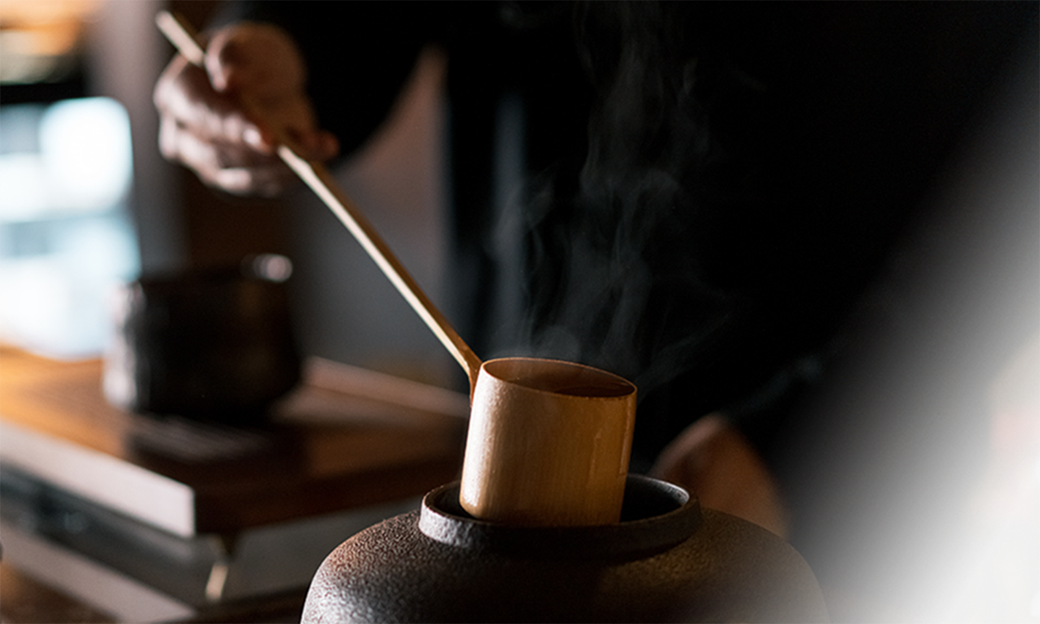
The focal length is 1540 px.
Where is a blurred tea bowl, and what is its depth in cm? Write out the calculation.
Position in the image: (203, 342)
Endpoints: (105, 367), (290, 320)
Apparent size = √((290 − 105)² + (367 − 320)²) = 191 px
Physical size ≈ 12.1 cm
Depth = focal length × physical size / apparent size = 1540 × 12.1 / 191 = 97.6 cm
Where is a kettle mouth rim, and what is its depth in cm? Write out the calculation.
Position in the image: (622, 539)
Endpoints: (420, 530), (701, 520)
Apparent size = √((701 − 420)² + (530 − 520)²) = 281 px
Physical size ≈ 9.7 cm
Depth = focal length × physical size / apparent size = 1540 × 9.7 / 281 = 53.2 cm
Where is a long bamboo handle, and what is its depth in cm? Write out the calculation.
Position in the image: (342, 213)
Endpoints: (164, 10), (480, 369)
Apparent size = √((480 − 164)² + (369 − 10)²) = 478 px
Physical size ≈ 19.9 cm
Depth = focal length × physical size / apparent size = 1540 × 19.9 / 478 = 64.1 cm
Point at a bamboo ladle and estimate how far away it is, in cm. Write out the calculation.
Position in the image: (514, 398)
Endpoints: (164, 12), (618, 519)
Apparent size = √((618 − 164)² + (519 − 12)²) = 681 px
Physical size ≈ 24.4 cm
Depth = focal length × physical size / apparent size = 1540 × 24.4 / 681 = 55.2 cm
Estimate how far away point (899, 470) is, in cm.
92.3
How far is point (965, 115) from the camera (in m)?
0.856
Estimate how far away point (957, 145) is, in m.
0.863
